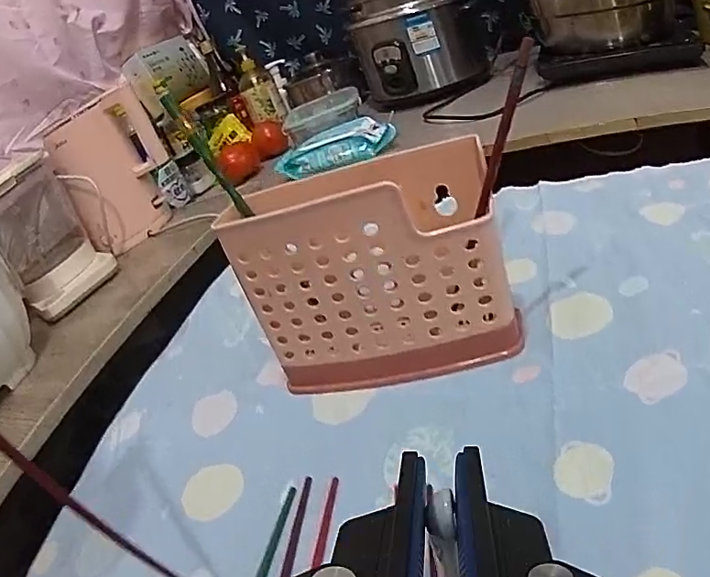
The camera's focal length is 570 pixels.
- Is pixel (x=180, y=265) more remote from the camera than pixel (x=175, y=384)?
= yes
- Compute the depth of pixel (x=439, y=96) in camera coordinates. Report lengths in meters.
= 1.016
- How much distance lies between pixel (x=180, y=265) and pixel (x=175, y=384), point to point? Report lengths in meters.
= 0.232
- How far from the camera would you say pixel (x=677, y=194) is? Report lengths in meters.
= 0.482
